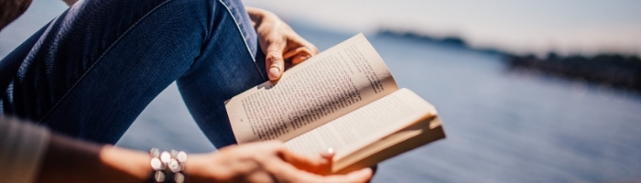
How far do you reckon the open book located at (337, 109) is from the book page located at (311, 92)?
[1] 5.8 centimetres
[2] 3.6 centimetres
[2]
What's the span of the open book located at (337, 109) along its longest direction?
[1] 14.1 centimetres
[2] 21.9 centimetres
[2]
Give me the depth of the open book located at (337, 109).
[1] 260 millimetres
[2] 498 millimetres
[2]
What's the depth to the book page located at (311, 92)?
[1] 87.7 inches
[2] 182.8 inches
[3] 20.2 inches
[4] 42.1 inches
[3]
